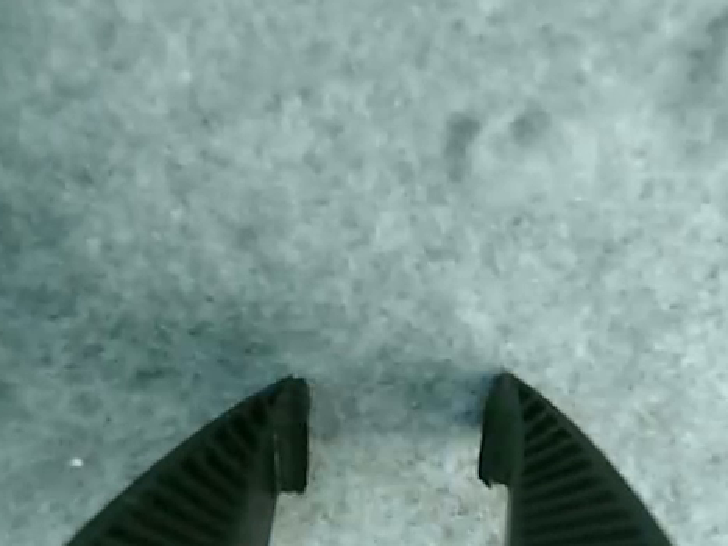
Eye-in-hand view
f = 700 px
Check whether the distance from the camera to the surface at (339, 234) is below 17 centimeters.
yes
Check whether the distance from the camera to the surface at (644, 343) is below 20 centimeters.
yes
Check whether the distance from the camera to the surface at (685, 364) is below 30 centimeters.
yes
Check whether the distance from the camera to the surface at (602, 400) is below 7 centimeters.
no
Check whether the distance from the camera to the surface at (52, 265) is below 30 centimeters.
yes
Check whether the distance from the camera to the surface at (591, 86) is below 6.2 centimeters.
no
